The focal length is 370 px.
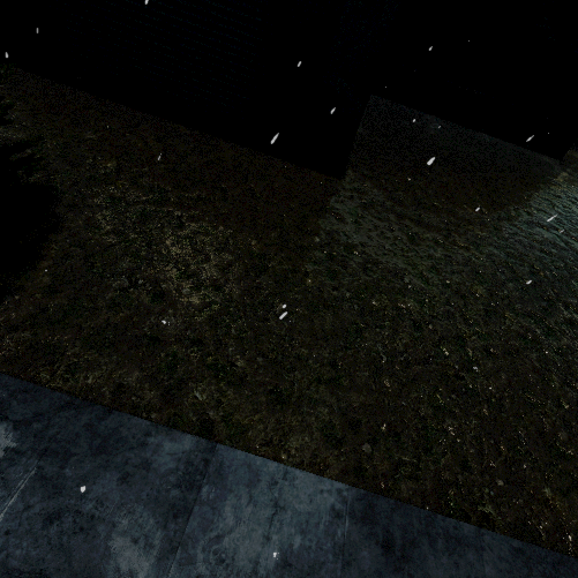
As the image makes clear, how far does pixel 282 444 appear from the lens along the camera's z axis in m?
3.52

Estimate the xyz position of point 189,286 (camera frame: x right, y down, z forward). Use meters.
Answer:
(-1.27, -0.02, 4.77)

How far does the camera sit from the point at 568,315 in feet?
21.4

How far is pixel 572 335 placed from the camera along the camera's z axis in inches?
241

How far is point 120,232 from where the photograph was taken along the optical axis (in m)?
5.20

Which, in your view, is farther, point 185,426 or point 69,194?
point 69,194

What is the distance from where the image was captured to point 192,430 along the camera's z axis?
11.2 ft

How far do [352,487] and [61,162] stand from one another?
6360 millimetres

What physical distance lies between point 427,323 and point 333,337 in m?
1.61

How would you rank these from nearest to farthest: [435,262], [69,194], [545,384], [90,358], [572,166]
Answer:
[90,358], [545,384], [69,194], [435,262], [572,166]

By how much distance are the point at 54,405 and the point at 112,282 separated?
1752 mm

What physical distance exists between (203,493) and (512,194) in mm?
10941

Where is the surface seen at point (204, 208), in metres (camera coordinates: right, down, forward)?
(-1.37, -1.30, 6.14)

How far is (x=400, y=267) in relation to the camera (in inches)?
249

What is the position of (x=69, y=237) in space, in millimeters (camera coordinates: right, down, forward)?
(-2859, -662, 4888)

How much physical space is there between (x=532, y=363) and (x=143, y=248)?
578cm

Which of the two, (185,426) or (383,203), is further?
(383,203)

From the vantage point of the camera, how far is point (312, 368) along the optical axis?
4.28 meters

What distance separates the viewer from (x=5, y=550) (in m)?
2.37

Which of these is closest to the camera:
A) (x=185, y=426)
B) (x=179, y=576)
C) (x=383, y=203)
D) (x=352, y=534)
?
(x=179, y=576)

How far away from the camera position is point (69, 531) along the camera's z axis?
8.27ft

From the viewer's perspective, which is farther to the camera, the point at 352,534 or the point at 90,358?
the point at 90,358

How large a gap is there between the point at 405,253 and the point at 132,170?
495 centimetres
